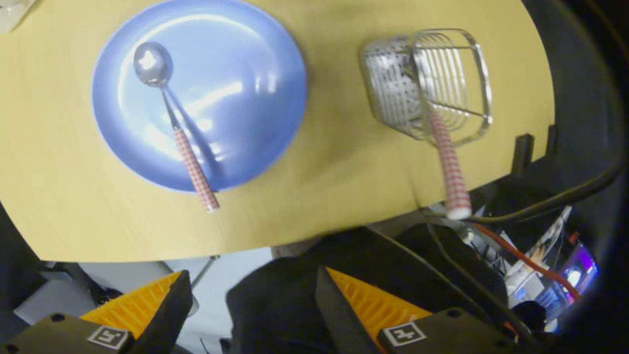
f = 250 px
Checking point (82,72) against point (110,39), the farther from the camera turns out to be point (82,72).
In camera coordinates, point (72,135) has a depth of 185 mm.
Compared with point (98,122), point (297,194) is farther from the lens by 108 mm.
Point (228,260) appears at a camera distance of 1027 mm.
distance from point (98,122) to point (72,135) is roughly 76 mm
